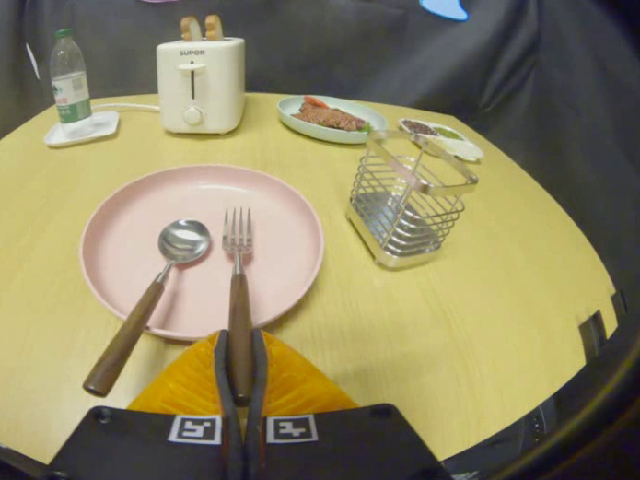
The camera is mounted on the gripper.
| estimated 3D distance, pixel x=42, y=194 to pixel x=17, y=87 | 0.73m. |
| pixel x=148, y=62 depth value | 0.58m. |
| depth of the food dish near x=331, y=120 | 0.44m. |
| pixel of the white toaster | x=201, y=86 |
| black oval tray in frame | Nope. |
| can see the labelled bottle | Yep. |
